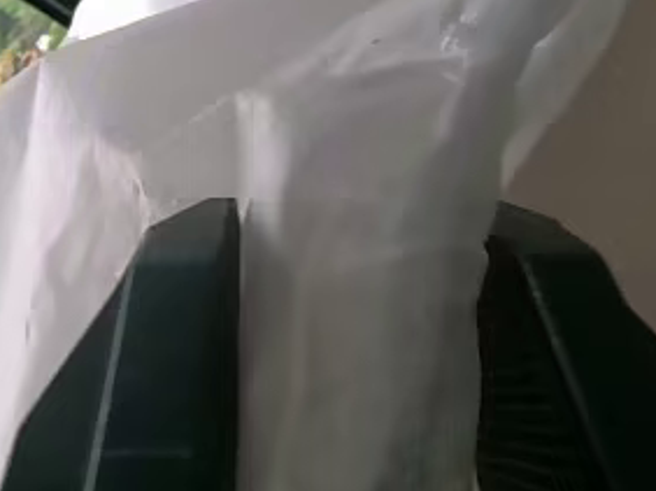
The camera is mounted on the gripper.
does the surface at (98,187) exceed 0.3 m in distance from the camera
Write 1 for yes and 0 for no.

0

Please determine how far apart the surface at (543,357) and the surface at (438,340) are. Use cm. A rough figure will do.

Around 1 cm

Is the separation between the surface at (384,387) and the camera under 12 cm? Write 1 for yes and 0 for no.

1

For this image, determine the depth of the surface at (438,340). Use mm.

Around 76 mm

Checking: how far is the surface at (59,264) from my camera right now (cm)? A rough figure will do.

Around 14 cm

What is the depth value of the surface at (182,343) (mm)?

Around 67 mm

